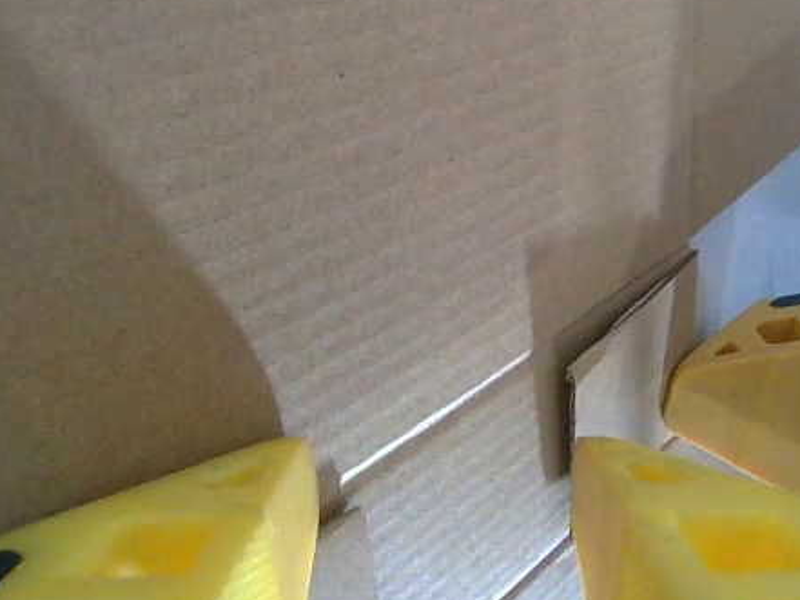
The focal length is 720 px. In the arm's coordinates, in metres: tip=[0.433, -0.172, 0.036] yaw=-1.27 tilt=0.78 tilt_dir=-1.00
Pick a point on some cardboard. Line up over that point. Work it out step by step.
Cardboard: pixel (298, 95)
Spot straight below the gripper: (368, 429)
Offset right in the image ≈ -0.009 m
Offset up in the image ≈ 0.050 m
Image right, in the arm's axes = (cos(yaw), sin(yaw)) = (cos(-1.27), sin(-1.27)) = (0.296, -0.955)
Image up, in the arm's axes = (-sin(yaw), cos(yaw)) = (0.955, 0.296)
Move = offset right * image right + offset up * image up = -0.009 * (0.296, -0.955) + 0.050 * (0.955, 0.296) = (0.045, 0.023) m
Target = tip + move = (0.433, -0.172) + (0.045, 0.023) = (0.478, -0.149) m
Length of the move = sqrt(0.045^2 + 0.023^2) = 0.051 m
Already lined up (within 0.02 m)? 0.051 >= 0.02, so no
